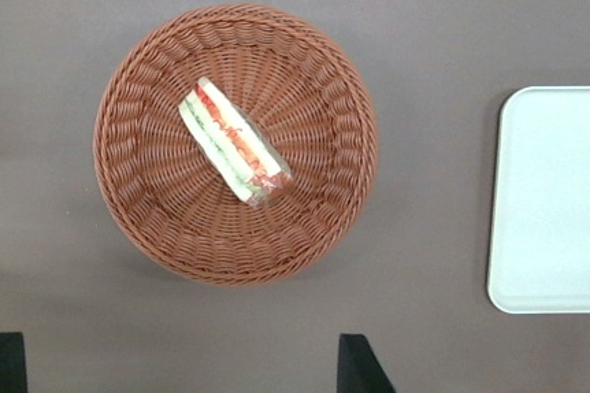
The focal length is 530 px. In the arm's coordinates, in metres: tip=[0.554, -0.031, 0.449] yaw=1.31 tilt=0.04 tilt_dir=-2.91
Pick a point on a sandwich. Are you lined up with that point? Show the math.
Sandwich: at (232, 144)
Where the gripper would land: (219, 164)
Offset right in the picture ~ 0.014 m
Offset up in the picture ~ 0.032 m
Picture right, in the arm's axes = (cos(yaw), sin(yaw)) = (cos(1.31), sin(1.31)) = (0.258, 0.966)
Picture up, in the arm's axes = (-sin(yaw), cos(yaw)) = (-0.966, 0.258)
Move = offset right * picture right + offset up * picture up = 0.014 * (0.258, 0.966) + 0.032 * (-0.966, 0.258) = (-0.027, 0.022) m
Target = tip + move = (0.554, -0.031) + (-0.027, 0.022) = (0.527, -0.009) m
Distance to move = sqrt((-0.027)**2 + 0.022**2) = 0.035 m
Lined up (within 0.02 m)? 0.035 >= 0.02, so no
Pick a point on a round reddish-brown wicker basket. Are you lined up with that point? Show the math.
Round reddish-brown wicker basket: at (147, 204)
Where the gripper would land: (219, 164)
Offset right in the picture ~ -0.081 m
Offset up in the picture ~ -0.042 m
Picture right, in the arm's axes = (cos(yaw), sin(yaw)) = (cos(1.31), sin(1.31)) = (0.258, 0.966)
Picture up, in the arm's axes = (-sin(yaw), cos(yaw)) = (-0.966, 0.258)
Move = offset right * picture right + offset up * picture up = -0.081 * (0.258, 0.966) + (-0.042) * (-0.966, 0.258) = (0.020, -0.089) m
Target = tip + move = (0.554, -0.031) + (0.020, -0.089) = (0.574, -0.120) m
Distance to move = sqrt(0.020**2 + (-0.089)**2) = 0.091 m
Lined up (within 0.02 m)? 0.091 >= 0.02, so no
